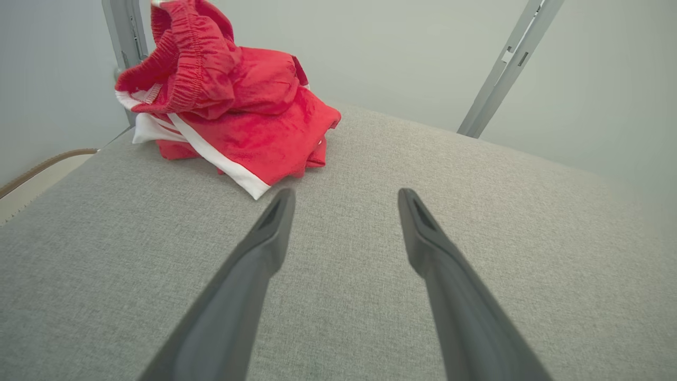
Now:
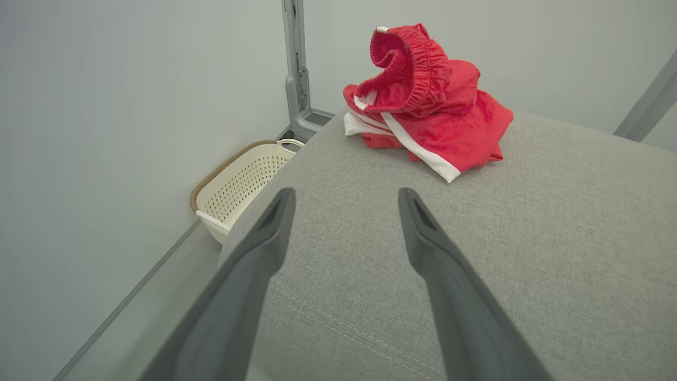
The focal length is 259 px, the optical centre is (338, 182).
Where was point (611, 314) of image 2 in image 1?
[421, 342]
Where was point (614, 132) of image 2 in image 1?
[457, 130]
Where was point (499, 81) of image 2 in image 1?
[359, 82]
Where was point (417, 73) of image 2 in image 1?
[182, 60]
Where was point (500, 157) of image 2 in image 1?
[323, 163]
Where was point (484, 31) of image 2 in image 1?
[340, 30]
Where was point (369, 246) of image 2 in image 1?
[116, 310]
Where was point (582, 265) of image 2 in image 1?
[394, 283]
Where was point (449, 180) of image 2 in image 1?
[256, 196]
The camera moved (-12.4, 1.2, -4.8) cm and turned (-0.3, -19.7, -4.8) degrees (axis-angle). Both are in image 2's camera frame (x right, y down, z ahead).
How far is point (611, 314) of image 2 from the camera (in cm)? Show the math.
Same point in image 1: (421, 342)
Lens distortion: too large to triangulate
Depth by eye ~ 20.9 cm
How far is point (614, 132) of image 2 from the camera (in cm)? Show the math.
Same point in image 1: (457, 130)
Lens distortion: too large to triangulate
Depth by eye ~ 66.2 cm
